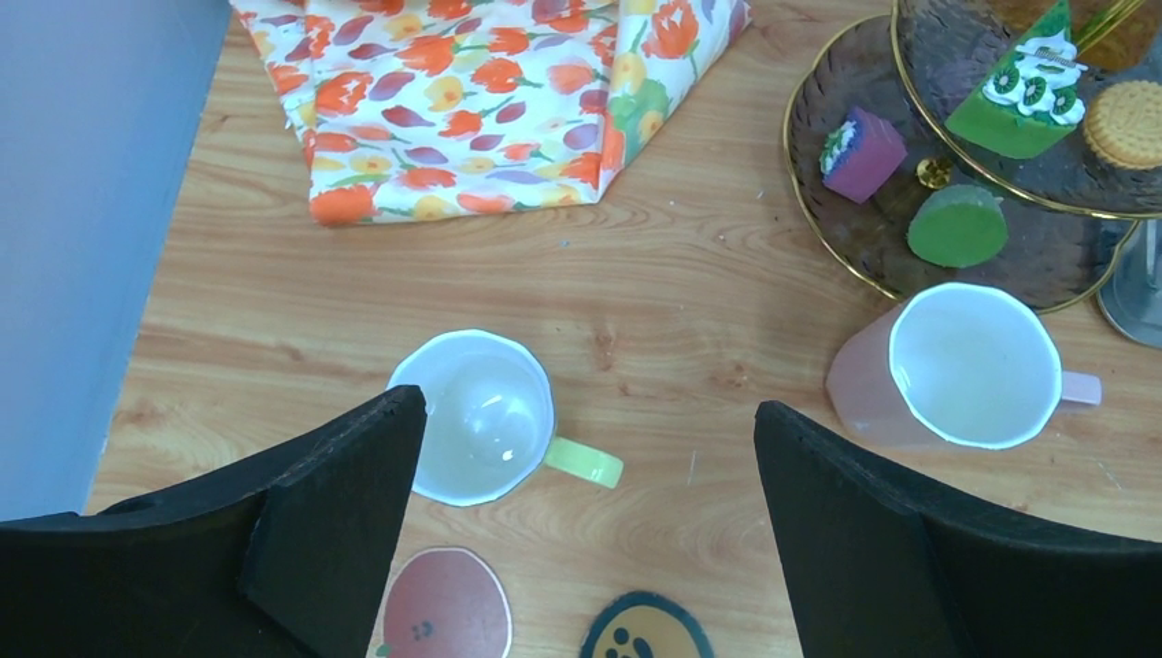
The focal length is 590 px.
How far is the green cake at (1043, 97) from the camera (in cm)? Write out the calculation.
Real size ≈ 4.7 cm
Edge pixels: (1001, 58), (1075, 127)
Size in pixels = sqrt((1075 - 1001)^2 + (127 - 58)^2) = 101 px
Depth = focal length * real size / size in pixels = 590 * 4.7 / 101 = 27.5 cm
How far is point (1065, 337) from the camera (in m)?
0.400
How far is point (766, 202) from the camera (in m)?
0.426
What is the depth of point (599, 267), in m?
0.415
